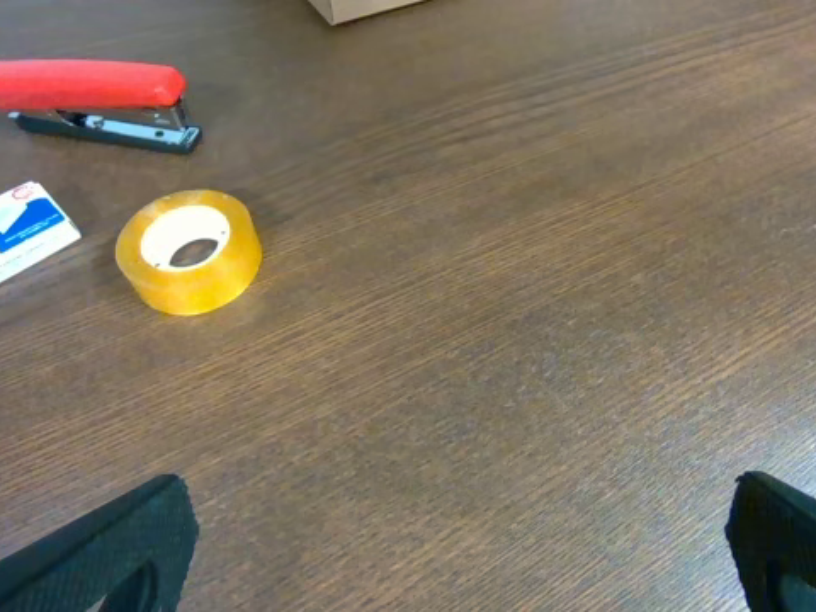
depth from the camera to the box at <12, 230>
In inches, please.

9 inches

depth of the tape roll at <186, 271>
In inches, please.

9 inches

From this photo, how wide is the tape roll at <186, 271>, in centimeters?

5 centimeters

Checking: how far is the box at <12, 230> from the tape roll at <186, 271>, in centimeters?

8 centimeters

